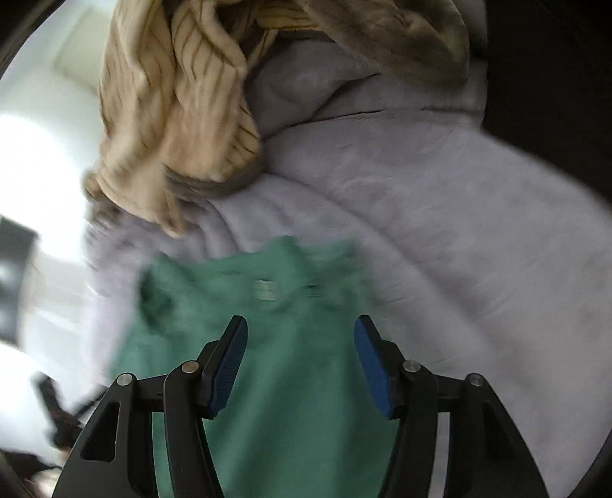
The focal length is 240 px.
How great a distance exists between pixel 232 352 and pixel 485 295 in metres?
0.16

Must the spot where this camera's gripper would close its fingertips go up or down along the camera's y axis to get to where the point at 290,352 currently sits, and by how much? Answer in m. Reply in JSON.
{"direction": "down", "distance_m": 0.040}

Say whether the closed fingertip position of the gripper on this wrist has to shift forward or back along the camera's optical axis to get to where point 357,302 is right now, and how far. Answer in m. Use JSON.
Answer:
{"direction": "forward", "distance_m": 0.046}

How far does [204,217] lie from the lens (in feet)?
1.01

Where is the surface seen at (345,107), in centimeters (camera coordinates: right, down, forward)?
(5.4, -18.6, 23.7)

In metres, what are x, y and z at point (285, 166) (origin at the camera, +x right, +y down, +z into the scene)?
(-0.017, -0.111, 0.260)

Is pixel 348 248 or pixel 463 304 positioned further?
pixel 348 248

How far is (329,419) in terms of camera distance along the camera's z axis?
0.15 metres

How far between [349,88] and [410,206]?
0.17 metres

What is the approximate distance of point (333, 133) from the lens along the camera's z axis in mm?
235

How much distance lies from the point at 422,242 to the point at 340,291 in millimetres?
75

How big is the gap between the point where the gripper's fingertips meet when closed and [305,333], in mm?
63

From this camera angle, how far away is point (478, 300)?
12.9cm

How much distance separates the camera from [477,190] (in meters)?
0.15

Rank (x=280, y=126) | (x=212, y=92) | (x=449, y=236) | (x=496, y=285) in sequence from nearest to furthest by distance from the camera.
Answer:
1. (x=496, y=285)
2. (x=449, y=236)
3. (x=212, y=92)
4. (x=280, y=126)

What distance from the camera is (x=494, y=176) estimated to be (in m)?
0.14

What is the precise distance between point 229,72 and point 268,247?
203 millimetres

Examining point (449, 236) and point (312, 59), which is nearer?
point (449, 236)

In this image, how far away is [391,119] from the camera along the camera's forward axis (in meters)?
0.21

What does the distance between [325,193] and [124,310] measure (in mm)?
470

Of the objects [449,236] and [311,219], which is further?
[311,219]

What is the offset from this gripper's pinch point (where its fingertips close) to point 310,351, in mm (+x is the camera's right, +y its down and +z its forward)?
(6, 36, 53)

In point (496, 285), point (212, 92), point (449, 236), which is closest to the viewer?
point (496, 285)

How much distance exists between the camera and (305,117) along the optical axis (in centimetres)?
25.8

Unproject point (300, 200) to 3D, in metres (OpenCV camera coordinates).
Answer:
(0.000, -0.063, 0.238)

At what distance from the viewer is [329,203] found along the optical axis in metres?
0.22

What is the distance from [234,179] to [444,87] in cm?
26.3
